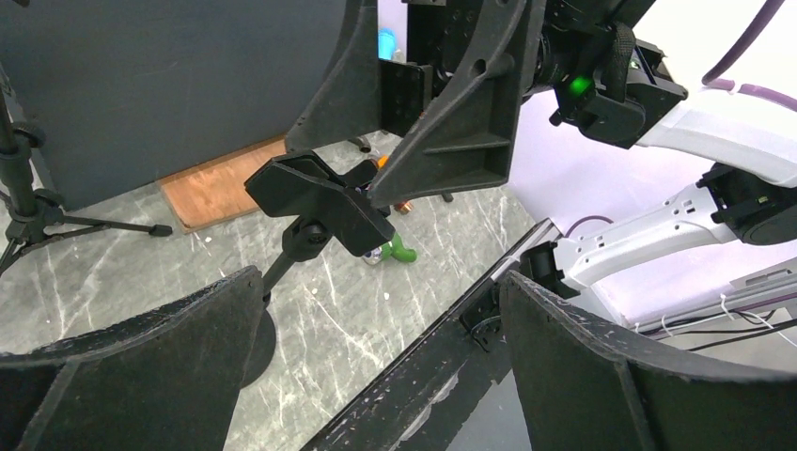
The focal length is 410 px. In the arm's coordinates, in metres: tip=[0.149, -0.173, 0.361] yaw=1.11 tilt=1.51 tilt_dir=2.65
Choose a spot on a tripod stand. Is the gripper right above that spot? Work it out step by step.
Tripod stand: at (34, 207)
Going straight down, the gripper lands at: (208, 418)
Gap right in the image ≈ -0.190 m
Gap up in the image ≈ 0.133 m
Image right, in the arm's axes = (cos(yaw), sin(yaw)) = (cos(1.11), sin(1.11)) = (0.445, 0.896)
Image up, in the arm's axes = (-sin(yaw), cos(yaw)) = (-0.896, 0.445)
Move = gap right × image right + gap up × image up = -0.190 × (0.445, 0.896) + 0.133 × (-0.896, 0.445) = (-0.204, -0.111) m
Target = tip + move = (0.149, -0.173) + (-0.204, -0.111) = (-0.055, -0.284) m
Distance to move = √((-0.204)² + (-0.111)²) = 0.232 m
Lined up (within 0.02 m)? 0.232 ≥ 0.02, so no
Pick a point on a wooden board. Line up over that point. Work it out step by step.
Wooden board: at (209, 199)
Going straight down, the gripper lands at: (208, 418)
Gap right in the image ≈ -0.066 m
Gap up in the image ≈ 0.236 m
Image right, in the arm's axes = (cos(yaw), sin(yaw)) = (cos(1.11), sin(1.11)) = (0.445, 0.896)
Image up, in the arm's axes = (-sin(yaw), cos(yaw)) = (-0.896, 0.445)
Move = gap right × image right + gap up × image up = -0.066 × (0.445, 0.896) + 0.236 × (-0.896, 0.445) = (-0.241, 0.046) m
Target = tip + move = (0.149, -0.173) + (-0.241, 0.046) = (-0.092, -0.127) m
Distance to move = √((-0.241)² + 0.046²) = 0.245 m
Lined up to begin with (within 0.02 m)? 0.245 ≥ 0.02, so no
